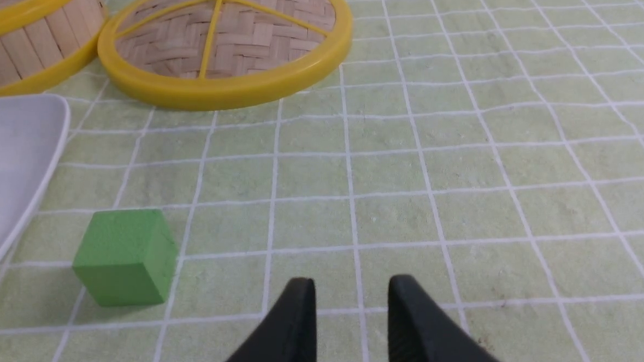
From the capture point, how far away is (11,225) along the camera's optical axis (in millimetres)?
293

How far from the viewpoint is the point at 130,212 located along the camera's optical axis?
25.6 cm

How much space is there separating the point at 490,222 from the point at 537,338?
7.3 centimetres

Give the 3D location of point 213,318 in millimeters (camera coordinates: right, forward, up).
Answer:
(-54, 248, -69)

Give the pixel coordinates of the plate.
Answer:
(9, 143)

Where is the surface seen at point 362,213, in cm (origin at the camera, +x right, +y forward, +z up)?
(2.4, 29.3, -2.0)

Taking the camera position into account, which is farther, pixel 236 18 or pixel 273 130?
pixel 236 18

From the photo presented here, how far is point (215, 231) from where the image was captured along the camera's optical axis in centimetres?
29.0

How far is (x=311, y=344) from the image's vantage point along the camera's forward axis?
101mm

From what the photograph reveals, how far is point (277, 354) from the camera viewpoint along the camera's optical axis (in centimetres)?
8.1

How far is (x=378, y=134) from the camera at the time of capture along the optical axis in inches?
13.70

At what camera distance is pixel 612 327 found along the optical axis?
0.759ft

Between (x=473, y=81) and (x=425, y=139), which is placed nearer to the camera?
(x=425, y=139)

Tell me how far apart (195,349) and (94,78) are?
0.927ft

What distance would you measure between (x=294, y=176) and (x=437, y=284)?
0.117 meters

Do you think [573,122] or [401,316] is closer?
[401,316]

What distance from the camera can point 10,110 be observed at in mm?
362

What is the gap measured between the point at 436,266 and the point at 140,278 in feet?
0.492
